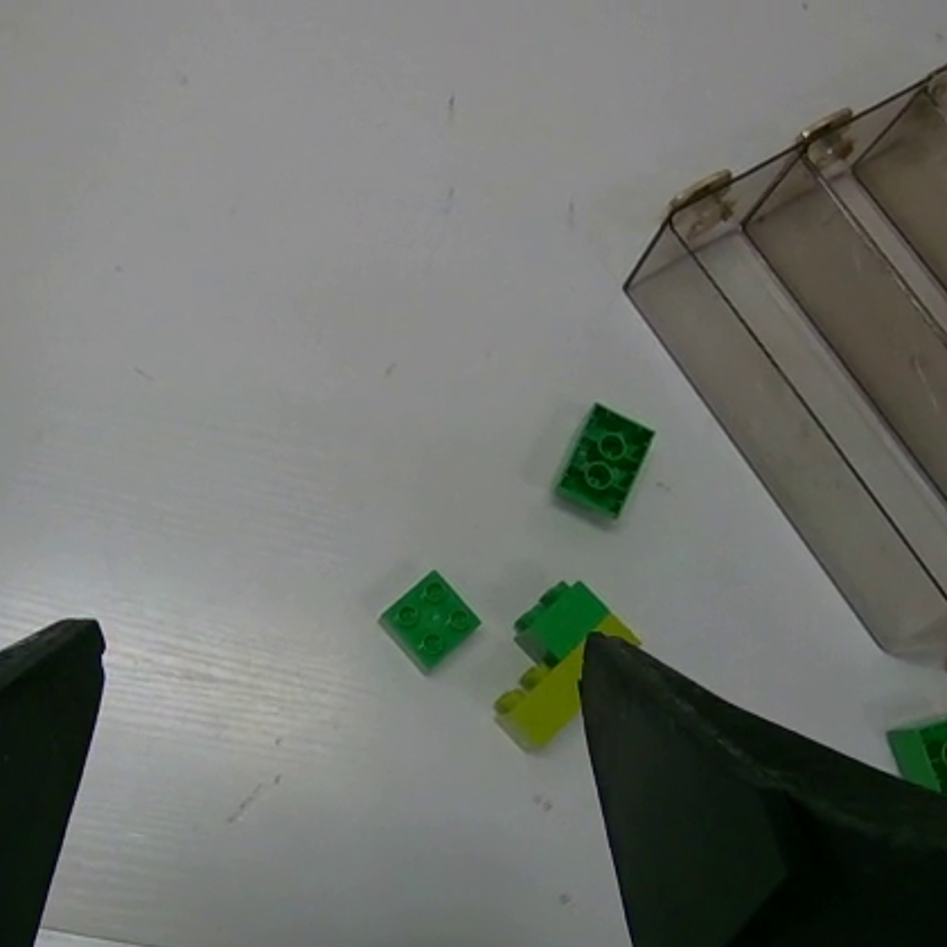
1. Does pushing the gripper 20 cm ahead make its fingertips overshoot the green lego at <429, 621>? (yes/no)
Yes
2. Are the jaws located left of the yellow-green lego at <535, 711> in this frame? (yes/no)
Yes
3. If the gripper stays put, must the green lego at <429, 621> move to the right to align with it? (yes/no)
No
